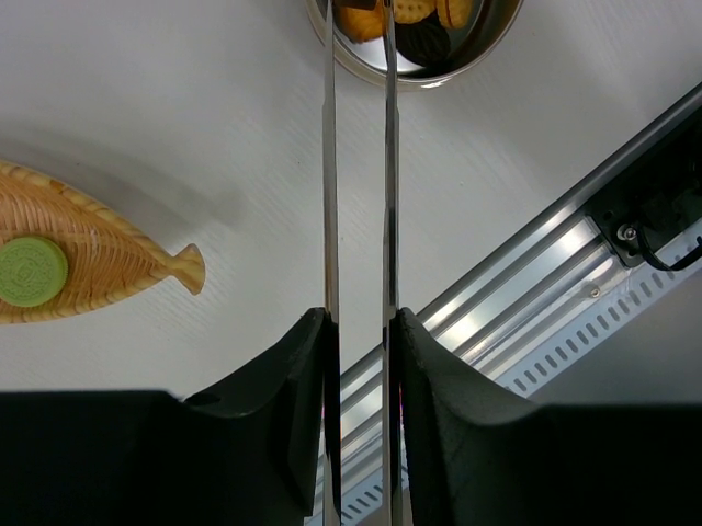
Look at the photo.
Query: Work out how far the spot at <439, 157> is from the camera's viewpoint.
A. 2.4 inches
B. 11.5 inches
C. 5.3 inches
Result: B
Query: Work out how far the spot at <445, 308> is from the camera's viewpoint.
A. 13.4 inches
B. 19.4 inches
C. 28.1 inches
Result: A
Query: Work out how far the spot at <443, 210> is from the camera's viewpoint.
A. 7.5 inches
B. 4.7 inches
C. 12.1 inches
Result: C
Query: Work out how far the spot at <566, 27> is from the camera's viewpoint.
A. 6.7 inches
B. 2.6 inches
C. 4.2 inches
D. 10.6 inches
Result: D
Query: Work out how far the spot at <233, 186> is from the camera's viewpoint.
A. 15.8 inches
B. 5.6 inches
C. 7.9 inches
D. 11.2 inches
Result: D
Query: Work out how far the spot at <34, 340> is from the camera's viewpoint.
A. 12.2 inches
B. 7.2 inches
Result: A
